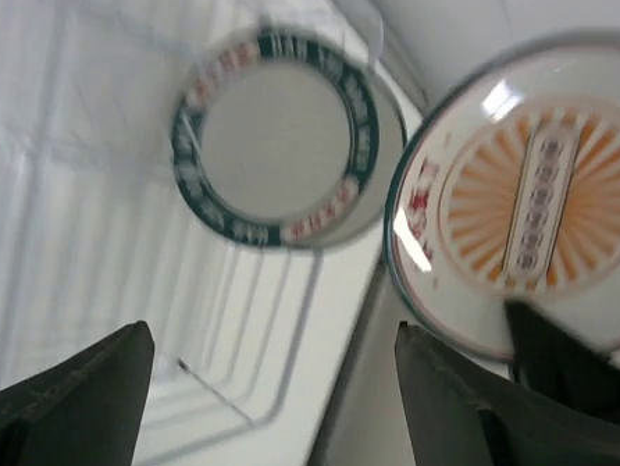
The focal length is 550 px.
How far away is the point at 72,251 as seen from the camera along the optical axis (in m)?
0.430

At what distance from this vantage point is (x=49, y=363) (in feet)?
1.433

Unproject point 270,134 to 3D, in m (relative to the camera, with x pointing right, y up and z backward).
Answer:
(-0.034, 0.083, -0.467)

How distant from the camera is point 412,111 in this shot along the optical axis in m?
0.886

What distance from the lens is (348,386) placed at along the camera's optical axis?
112.2 cm

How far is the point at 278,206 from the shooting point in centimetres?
45.9

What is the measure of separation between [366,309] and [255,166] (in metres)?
0.723

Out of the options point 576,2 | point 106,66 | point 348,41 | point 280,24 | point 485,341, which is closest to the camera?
point 485,341

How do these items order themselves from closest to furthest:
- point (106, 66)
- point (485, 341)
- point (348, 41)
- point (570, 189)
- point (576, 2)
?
point (570, 189), point (485, 341), point (106, 66), point (576, 2), point (348, 41)

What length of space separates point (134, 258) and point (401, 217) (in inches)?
10.34

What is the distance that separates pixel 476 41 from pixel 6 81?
598mm

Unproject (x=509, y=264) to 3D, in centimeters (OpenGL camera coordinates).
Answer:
(12.3, -2.0, -33.8)

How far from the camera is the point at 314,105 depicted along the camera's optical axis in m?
0.456

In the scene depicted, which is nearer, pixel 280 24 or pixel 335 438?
pixel 280 24

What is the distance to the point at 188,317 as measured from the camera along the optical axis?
565 millimetres

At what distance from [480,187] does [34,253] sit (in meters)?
0.319

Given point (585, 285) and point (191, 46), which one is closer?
point (585, 285)

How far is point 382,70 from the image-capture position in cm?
76.8

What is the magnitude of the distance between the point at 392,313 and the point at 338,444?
0.955 ft

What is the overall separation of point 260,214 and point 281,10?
9.20 inches

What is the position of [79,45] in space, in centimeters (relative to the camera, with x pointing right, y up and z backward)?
(-16.5, 13.4, -39.1)

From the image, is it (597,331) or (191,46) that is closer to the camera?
(597,331)

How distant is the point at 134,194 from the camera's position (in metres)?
0.467
